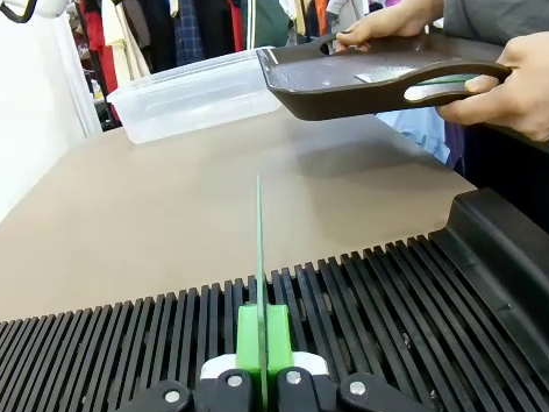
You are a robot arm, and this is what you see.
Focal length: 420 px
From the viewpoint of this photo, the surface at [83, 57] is 2324 millimetres away.
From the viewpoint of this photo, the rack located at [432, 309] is 224 millimetres away.
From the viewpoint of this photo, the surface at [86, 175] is 652 millimetres away.
